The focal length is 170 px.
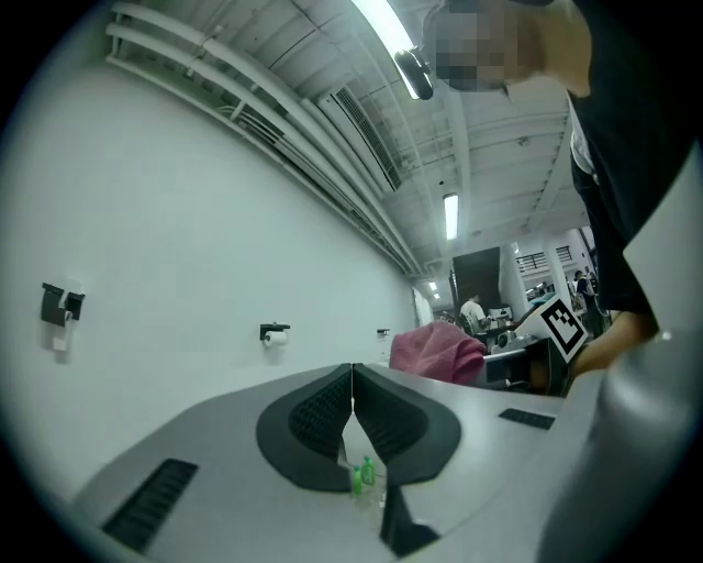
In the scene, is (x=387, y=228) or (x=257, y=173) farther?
(x=387, y=228)

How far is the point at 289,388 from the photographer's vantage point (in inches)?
2.83

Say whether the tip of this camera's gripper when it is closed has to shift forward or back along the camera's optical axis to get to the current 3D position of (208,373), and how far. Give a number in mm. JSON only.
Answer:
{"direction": "forward", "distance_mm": 512}

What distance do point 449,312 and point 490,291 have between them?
57.36 inches

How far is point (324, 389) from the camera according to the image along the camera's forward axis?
3.01 inches

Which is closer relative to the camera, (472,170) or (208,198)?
(208,198)

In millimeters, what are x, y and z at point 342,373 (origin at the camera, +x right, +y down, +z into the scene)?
(-4, 56, 94)

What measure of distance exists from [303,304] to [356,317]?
796mm

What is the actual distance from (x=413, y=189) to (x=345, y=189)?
110.9cm

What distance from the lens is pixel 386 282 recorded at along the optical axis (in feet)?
10.048

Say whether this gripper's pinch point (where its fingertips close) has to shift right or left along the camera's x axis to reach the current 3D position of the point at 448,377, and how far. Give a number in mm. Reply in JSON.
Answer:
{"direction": "right", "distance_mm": 80}

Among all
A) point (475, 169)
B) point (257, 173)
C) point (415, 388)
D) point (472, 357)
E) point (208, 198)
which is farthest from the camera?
point (475, 169)

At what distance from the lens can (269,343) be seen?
2.906ft

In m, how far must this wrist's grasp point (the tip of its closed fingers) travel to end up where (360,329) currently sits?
1.905

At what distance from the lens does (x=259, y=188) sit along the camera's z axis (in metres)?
1.124

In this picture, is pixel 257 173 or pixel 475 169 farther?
pixel 475 169

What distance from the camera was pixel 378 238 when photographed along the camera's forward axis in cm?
277.4

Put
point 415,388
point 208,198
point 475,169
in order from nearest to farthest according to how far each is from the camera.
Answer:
point 415,388 < point 208,198 < point 475,169

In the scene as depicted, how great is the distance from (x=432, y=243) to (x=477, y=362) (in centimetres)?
386.1

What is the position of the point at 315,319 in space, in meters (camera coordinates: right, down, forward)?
(-0.285, 0.316, 1.370)

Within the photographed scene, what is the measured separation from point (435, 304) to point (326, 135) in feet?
17.159

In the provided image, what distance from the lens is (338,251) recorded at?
1907mm

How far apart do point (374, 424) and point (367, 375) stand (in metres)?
0.030

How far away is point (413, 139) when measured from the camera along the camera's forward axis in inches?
47.83

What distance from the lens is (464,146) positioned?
1.238 metres

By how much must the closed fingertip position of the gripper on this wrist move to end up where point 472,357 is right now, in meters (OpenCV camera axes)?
(0.096, 0.011, 0.004)

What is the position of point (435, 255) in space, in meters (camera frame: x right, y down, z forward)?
(2.115, -0.653, 3.799)
